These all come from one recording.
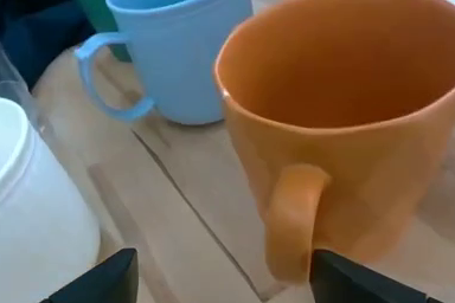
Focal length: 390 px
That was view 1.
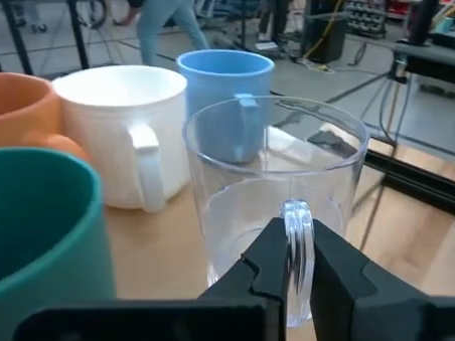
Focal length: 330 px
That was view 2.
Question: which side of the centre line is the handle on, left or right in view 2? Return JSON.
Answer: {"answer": "left"}

